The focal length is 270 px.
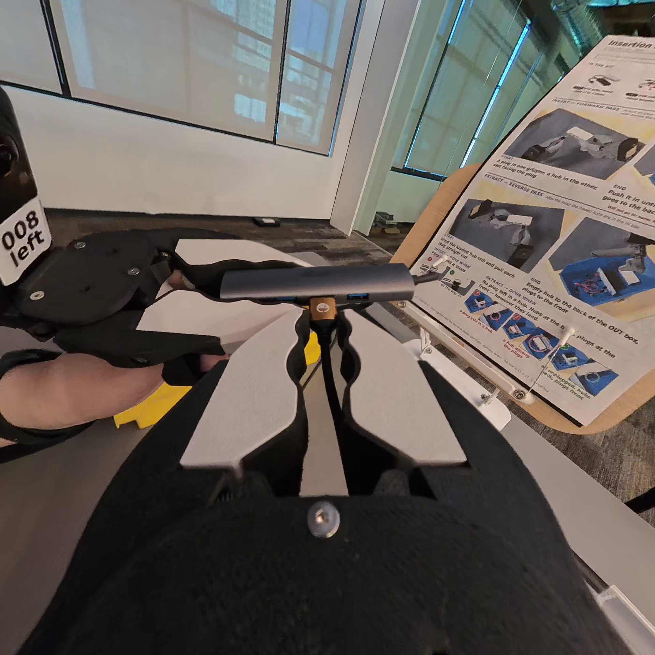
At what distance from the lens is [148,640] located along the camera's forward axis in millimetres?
38

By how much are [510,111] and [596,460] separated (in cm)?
569.7

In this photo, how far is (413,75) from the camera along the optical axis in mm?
2782

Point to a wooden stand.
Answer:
[439,205]

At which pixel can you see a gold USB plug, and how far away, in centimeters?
[321,308], 14.6 centimeters

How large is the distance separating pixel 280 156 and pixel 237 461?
3299 millimetres

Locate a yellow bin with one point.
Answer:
(148, 407)

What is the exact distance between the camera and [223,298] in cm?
14.7

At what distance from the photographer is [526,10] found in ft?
11.673

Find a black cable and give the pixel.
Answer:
[328, 368]

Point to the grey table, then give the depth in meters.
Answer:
(71,514), 0.249 meters

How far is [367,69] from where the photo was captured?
9.138 ft

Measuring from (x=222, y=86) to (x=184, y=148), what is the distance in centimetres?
58.6

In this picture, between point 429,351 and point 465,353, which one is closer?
point 465,353

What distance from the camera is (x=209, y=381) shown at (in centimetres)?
8.6

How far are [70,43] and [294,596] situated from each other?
2.909 metres

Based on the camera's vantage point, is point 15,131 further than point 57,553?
No

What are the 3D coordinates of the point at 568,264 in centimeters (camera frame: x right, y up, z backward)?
(27.8, 7.2, -31.7)

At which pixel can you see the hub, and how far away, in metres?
[319, 280], 0.156 metres

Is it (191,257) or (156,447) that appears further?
(191,257)

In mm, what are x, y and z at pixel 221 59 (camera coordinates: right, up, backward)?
(-836, 2107, -2161)

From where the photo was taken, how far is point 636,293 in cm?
28.2

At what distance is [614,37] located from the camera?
1.182 feet
